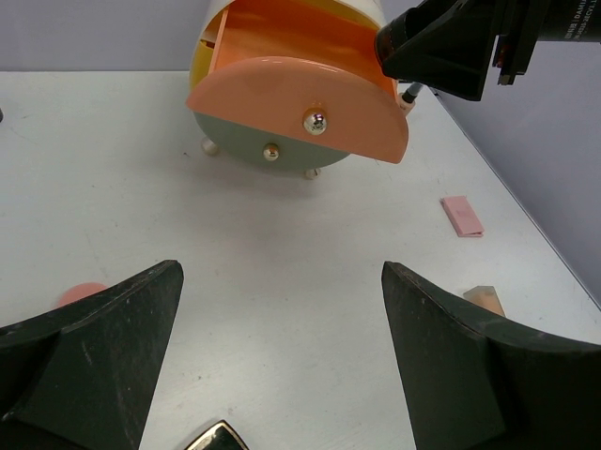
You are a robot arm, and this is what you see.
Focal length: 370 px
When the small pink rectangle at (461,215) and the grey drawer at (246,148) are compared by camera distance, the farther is the small pink rectangle.
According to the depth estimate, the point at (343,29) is 393 mm from the camera.
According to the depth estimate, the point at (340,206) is 555 mm from the camera.
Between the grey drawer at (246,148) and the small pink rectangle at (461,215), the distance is 387 mm.
